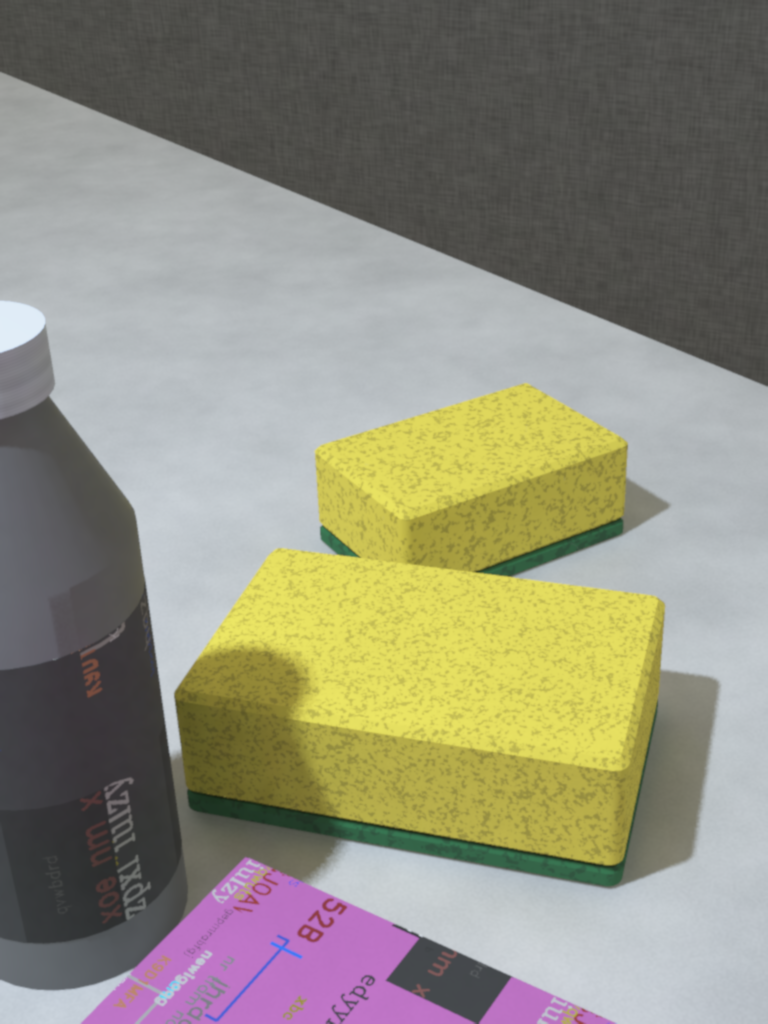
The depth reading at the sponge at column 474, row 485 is 44.9 cm.
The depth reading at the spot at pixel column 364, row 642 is 37.3 cm.
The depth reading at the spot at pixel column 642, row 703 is 35.0 cm.
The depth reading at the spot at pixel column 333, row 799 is 35.8 cm.
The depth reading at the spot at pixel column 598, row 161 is 264.9 cm.
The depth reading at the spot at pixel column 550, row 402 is 49.9 cm.
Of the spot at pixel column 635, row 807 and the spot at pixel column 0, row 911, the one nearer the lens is the spot at pixel column 0, row 911.
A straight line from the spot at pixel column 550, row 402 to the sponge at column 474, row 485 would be 6.5 cm long.
